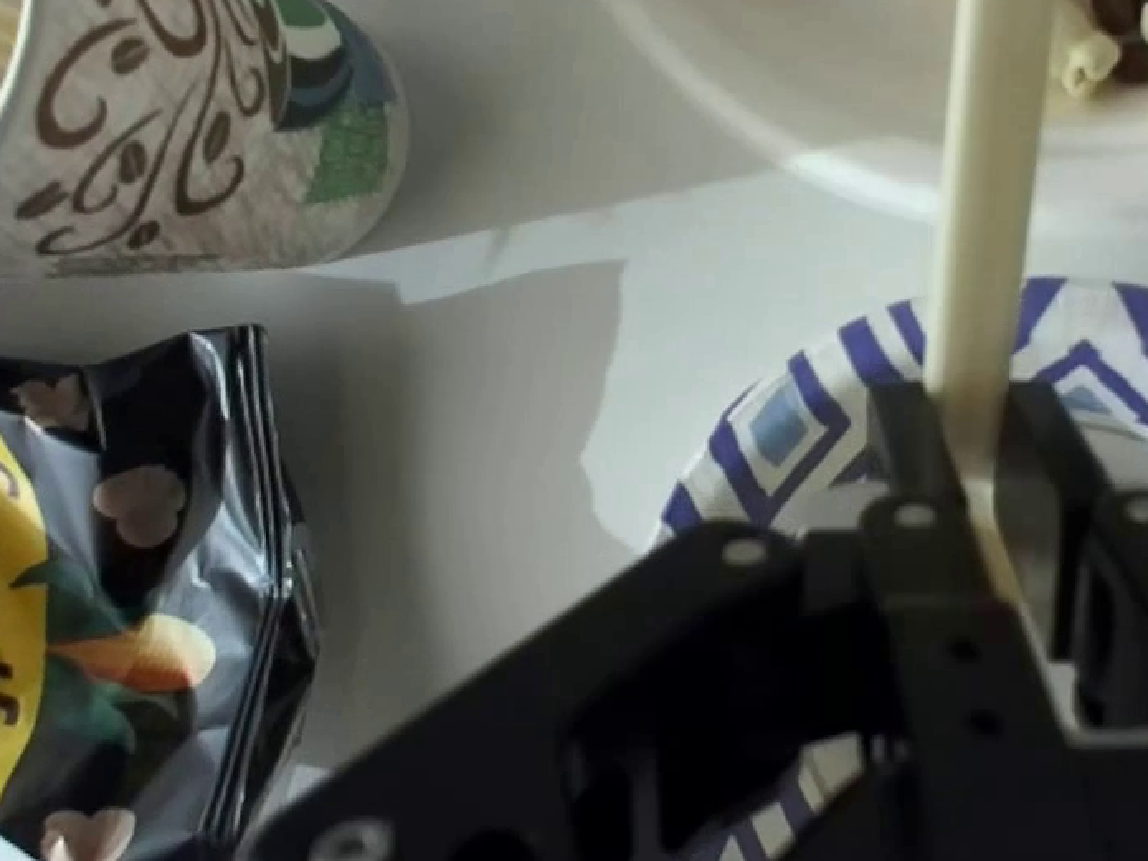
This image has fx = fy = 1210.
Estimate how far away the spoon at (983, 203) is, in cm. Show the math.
Real span ~ 1.2 cm
Endpoints: (939, 200), (1031, 207)
Span in the image = sqrt((1031 - 939)**2 + (207 - 200)**2) = 92 px
Distance = focal length * real span / span in the image = 1210 * 1.2 / 92 = 15.8 cm
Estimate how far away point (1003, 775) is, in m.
0.082
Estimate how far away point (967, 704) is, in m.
0.091
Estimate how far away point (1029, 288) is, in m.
0.205
